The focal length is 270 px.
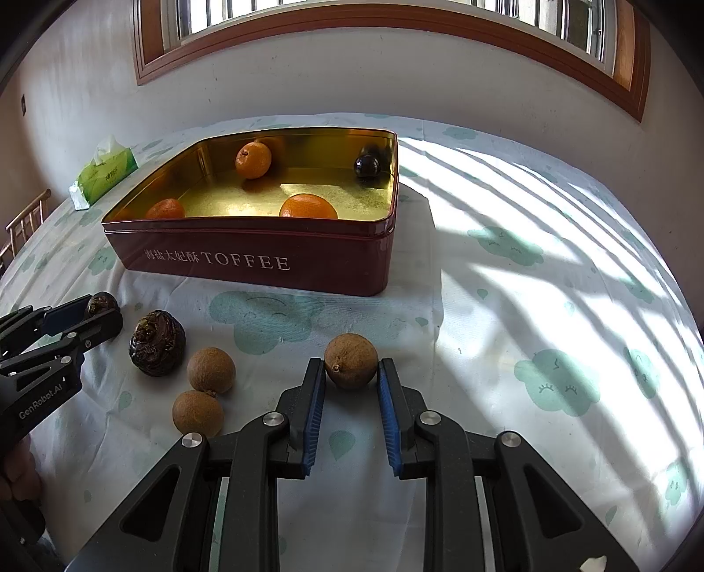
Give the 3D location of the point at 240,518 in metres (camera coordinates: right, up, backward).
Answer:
(-0.024, -0.047, -0.040)

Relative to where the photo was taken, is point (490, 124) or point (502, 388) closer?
point (502, 388)

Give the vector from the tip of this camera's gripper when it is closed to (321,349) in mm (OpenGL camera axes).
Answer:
(-16, 10, -8)

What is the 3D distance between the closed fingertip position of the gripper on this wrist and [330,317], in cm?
3.5

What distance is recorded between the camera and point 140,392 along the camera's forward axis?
11.4cm

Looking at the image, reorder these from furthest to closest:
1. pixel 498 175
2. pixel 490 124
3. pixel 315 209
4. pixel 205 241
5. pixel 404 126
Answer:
pixel 490 124
pixel 404 126
pixel 498 175
pixel 315 209
pixel 205 241

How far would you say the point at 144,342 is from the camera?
0.372 ft

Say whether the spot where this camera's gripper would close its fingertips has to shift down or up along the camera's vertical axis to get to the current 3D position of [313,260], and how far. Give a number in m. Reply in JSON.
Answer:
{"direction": "up", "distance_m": 0.057}

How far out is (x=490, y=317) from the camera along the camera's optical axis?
0.15m

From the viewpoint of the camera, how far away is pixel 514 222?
218mm

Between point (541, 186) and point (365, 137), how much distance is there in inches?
10.17

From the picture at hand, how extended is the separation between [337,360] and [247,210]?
177 mm

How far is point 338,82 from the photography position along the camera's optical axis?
0.50 metres

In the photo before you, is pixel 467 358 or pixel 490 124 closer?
pixel 467 358

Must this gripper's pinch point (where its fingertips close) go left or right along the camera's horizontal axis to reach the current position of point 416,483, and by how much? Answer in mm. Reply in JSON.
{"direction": "right", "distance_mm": 27}

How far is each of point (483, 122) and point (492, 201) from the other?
1.412ft

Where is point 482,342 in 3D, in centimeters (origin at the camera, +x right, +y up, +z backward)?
(7.4, -2.5, -13.8)

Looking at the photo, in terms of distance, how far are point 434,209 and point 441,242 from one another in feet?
0.16

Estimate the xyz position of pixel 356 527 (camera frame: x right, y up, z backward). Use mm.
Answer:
(3, -94, -81)

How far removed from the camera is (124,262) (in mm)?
173

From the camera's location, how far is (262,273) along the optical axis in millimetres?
157

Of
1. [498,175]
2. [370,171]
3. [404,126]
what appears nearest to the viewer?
[370,171]

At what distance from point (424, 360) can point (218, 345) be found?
111 millimetres

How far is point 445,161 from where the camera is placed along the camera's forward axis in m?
0.30

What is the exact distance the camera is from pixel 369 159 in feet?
0.80

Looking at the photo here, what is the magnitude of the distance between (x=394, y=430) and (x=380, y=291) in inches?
3.81

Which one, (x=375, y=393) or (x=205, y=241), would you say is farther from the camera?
(x=205, y=241)
